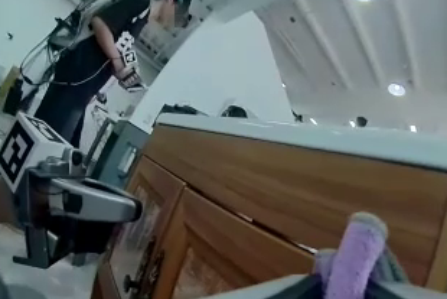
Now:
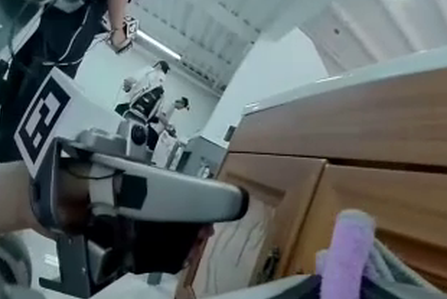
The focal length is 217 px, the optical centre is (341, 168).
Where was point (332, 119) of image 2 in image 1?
[194, 156]
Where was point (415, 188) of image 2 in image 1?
[207, 214]
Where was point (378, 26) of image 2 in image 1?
[334, 22]
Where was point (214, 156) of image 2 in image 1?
[138, 142]
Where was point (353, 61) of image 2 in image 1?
[304, 49]
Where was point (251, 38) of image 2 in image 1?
[201, 15]
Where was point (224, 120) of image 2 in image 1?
[159, 99]
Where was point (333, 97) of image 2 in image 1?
[199, 139]
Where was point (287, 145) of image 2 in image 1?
[172, 166]
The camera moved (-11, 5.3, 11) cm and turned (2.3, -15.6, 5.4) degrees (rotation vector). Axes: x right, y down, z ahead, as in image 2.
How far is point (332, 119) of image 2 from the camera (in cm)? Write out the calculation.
Match in image 1: (194, 156)
Lens distortion: too large to triangulate
Depth by eye ≈ 18.5 cm
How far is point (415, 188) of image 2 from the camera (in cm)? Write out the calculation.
Match in image 1: (207, 214)
Lens distortion: too large to triangulate
Depth by eye ≈ 10.9 cm
